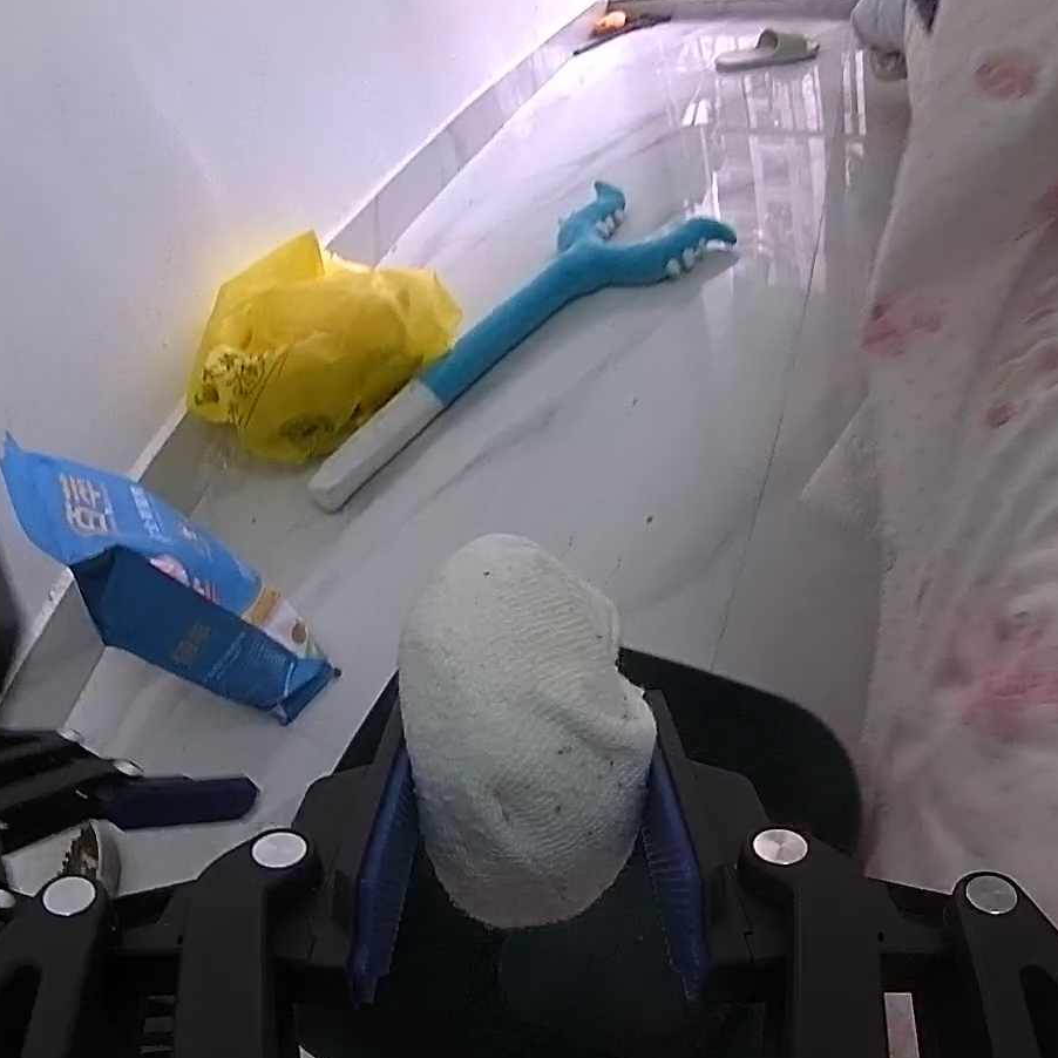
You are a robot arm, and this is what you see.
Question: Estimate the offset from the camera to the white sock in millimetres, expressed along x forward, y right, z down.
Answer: (93, 0, 27)

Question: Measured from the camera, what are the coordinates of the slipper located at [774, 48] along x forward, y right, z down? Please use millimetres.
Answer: (1268, 542, -1047)

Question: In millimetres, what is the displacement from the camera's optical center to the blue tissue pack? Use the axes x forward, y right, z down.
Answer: (505, -282, 49)

